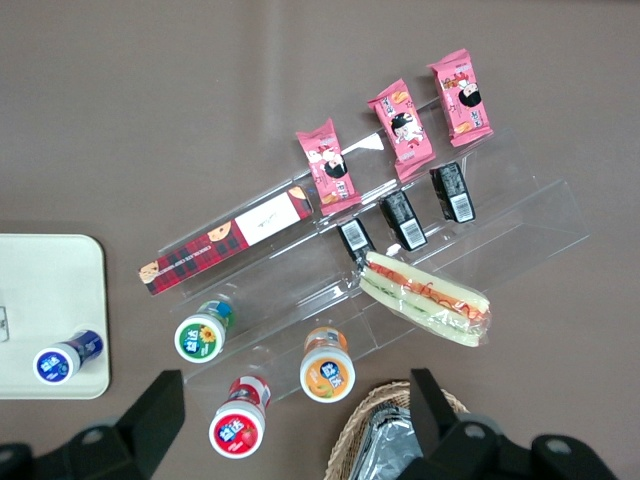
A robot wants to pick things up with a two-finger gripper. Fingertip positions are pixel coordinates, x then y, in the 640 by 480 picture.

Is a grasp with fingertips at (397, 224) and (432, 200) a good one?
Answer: No

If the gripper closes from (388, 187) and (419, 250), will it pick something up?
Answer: No

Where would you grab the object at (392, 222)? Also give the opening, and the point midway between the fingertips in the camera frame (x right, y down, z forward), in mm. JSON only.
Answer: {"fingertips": [[370, 226], [427, 209]], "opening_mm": 75, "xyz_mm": [94, -29, 488]}

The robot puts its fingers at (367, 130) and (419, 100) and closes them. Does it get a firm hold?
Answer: Yes

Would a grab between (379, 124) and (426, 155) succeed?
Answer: No

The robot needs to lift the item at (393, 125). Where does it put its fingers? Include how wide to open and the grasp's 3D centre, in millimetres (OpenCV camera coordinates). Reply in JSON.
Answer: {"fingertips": [[379, 147], [424, 123]], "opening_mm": 73, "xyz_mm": [111, -150, 550]}

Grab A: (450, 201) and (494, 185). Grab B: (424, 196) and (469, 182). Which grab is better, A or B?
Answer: B

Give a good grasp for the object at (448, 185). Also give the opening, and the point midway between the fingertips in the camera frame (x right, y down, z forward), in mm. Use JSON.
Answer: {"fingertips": [[435, 160], [459, 227]], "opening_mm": 90, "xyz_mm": [155, -59, 486]}

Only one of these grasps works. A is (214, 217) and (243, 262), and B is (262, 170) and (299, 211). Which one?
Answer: A

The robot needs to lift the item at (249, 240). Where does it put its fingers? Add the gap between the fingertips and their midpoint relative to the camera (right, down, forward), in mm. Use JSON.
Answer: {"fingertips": [[219, 219], [241, 259]], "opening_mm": 61, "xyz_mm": [-127, -2, 520]}

